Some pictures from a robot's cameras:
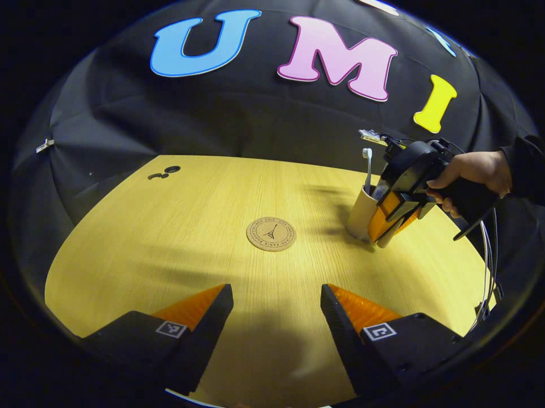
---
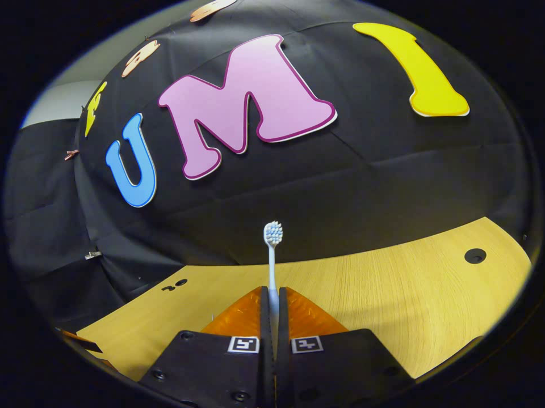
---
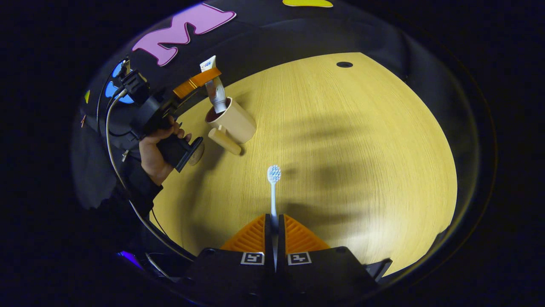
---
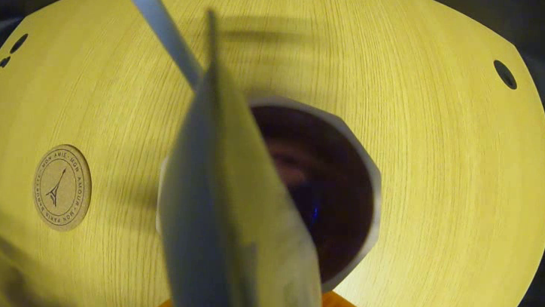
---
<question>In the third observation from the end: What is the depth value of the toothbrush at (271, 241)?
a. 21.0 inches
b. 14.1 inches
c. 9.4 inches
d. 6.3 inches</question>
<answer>d. 6.3 inches</answer>
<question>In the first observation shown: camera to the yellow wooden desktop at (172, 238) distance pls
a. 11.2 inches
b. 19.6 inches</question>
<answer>a. 11.2 inches</answer>
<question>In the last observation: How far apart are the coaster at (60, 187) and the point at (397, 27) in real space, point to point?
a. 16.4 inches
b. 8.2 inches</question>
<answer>a. 16.4 inches</answer>
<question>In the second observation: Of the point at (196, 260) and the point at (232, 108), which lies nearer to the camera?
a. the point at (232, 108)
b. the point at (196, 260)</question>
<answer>a. the point at (232, 108)</answer>
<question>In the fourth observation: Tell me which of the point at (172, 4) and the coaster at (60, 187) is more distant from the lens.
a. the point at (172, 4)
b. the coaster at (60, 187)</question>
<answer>a. the point at (172, 4)</answer>
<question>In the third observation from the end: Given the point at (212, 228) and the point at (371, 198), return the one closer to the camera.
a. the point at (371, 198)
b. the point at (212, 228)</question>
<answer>a. the point at (371, 198)</answer>
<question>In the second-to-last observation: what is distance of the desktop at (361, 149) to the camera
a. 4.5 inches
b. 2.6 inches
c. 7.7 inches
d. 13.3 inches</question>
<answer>c. 7.7 inches</answer>
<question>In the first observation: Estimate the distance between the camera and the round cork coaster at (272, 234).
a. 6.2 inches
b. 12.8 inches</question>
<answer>b. 12.8 inches</answer>
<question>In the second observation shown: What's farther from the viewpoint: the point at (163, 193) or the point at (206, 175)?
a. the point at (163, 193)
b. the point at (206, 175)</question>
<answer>a. the point at (163, 193)</answer>
